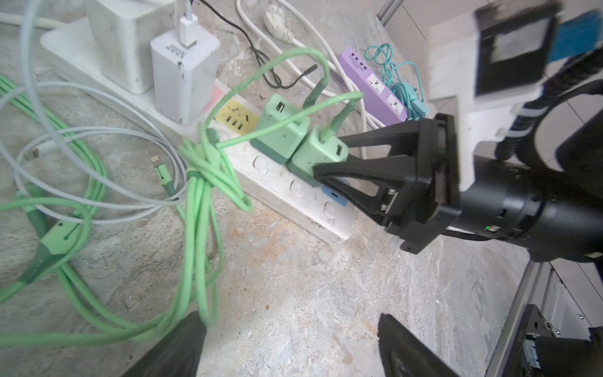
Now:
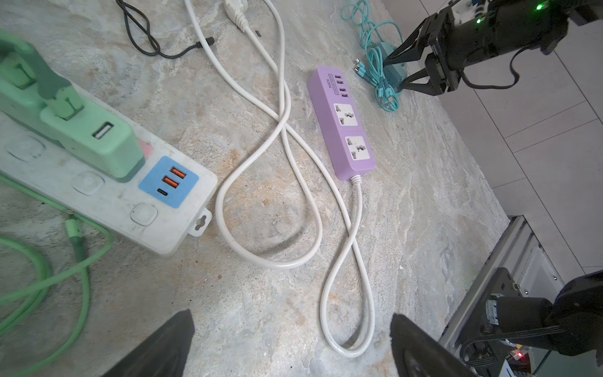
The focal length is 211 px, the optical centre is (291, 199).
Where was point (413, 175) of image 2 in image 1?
hidden
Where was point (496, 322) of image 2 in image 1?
[537, 365]
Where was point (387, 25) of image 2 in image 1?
[404, 66]
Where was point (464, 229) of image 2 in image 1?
[490, 263]
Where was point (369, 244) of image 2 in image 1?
[405, 276]
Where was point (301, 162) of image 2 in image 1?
hidden
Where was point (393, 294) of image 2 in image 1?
[433, 331]
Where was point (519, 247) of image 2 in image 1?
[543, 282]
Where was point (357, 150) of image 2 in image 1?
hidden
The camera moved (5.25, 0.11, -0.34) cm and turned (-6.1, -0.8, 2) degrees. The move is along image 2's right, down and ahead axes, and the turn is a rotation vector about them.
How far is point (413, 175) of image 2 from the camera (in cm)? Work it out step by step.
Same point in image 1: hidden, so can't triangulate
Estimated depth ≈ 38.1 cm
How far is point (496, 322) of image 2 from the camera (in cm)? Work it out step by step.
Same point in image 1: (537, 365)
Lens distortion: small, but non-square pixels can throw off triangulation
Estimated depth ≈ 32.4 cm
